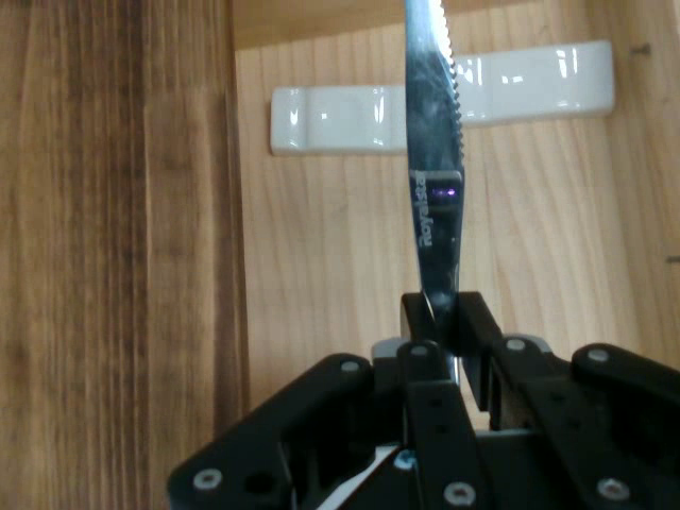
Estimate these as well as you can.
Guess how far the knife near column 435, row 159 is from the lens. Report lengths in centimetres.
18.3 centimetres.
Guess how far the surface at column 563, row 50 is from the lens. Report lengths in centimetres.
42.1 centimetres.
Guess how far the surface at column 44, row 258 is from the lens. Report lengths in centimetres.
35.8 centimetres.
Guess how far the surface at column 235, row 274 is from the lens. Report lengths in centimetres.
34.0 centimetres.
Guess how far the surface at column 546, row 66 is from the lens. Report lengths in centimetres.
42.2 centimetres.
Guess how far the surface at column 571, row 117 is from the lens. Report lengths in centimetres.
42.5 centimetres.
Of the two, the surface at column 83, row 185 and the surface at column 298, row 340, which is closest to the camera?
The surface at column 83, row 185.
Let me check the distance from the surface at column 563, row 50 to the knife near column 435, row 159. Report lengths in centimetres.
28.6 centimetres.
